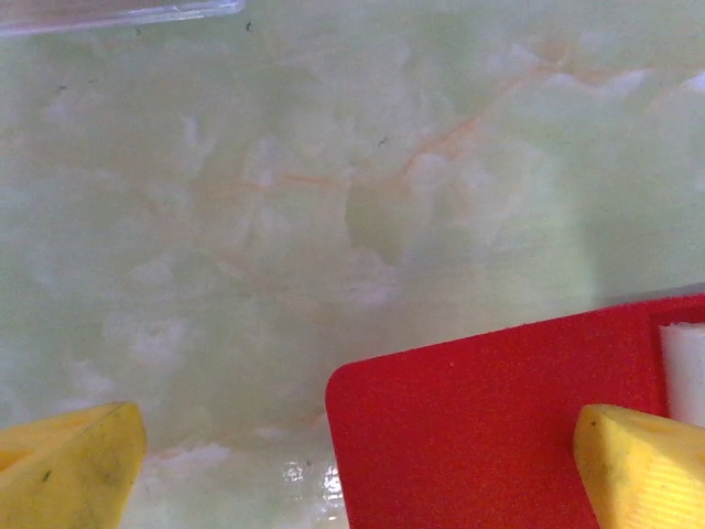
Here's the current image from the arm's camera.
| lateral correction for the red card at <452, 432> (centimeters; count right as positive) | 2.2 |
